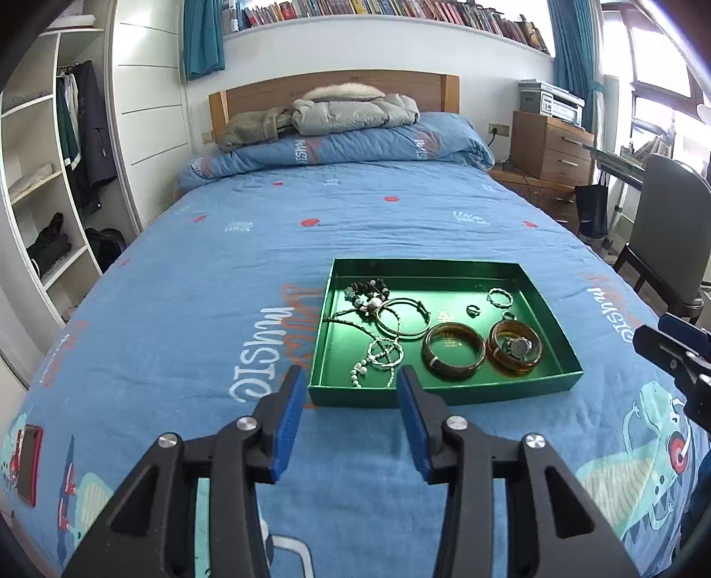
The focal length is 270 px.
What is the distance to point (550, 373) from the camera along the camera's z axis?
252mm

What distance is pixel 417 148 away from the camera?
108.7cm

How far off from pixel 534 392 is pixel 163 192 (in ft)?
5.814

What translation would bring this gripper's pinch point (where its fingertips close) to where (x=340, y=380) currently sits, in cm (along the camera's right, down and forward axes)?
(-1.2, 4.9, 14.3)

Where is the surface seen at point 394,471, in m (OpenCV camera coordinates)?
(0.037, 0.148, 0.199)

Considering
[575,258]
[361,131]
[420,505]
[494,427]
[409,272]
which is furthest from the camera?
[361,131]

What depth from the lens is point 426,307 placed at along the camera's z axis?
0.355m

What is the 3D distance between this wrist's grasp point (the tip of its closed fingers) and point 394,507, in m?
0.147

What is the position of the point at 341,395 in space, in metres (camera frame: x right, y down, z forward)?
(-0.010, 0.087, 0.237)

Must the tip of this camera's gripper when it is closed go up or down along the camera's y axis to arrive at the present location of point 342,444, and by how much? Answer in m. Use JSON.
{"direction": "down", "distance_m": 0.096}

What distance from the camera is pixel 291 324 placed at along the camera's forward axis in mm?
340

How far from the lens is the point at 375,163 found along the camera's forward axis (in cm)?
108.1

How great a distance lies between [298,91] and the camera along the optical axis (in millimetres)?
1253

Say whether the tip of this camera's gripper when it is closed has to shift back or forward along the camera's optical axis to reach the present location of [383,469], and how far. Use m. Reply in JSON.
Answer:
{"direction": "forward", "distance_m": 0.071}

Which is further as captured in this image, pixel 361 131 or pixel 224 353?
pixel 361 131

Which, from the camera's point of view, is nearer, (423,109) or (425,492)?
(425,492)

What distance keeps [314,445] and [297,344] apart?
0.126 metres

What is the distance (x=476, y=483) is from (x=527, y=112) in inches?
81.58

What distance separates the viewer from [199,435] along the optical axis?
0.734ft

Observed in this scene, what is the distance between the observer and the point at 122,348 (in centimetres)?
31.6

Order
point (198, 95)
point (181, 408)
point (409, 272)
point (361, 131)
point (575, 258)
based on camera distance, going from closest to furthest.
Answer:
point (181, 408), point (409, 272), point (575, 258), point (361, 131), point (198, 95)

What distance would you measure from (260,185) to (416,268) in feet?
2.481

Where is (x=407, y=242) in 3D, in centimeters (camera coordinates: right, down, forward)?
(10.6, -11.0, 50.6)

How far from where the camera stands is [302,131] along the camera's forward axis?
3.399 feet

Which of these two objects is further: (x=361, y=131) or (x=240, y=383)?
(x=361, y=131)

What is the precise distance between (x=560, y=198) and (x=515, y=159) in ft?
1.388

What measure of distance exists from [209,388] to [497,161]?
2062 mm
